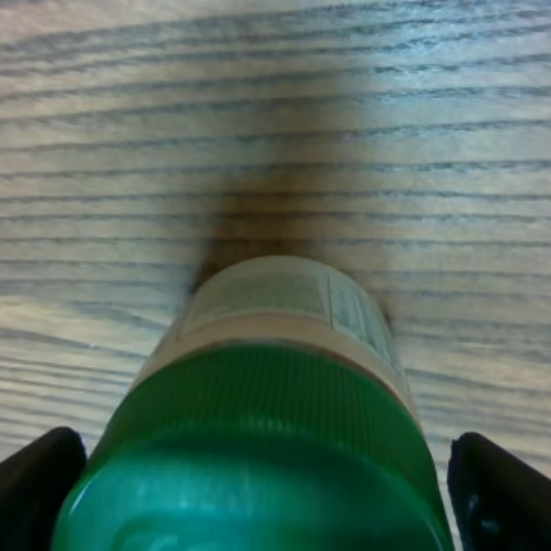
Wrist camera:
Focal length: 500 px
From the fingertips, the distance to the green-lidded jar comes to three centimetres.
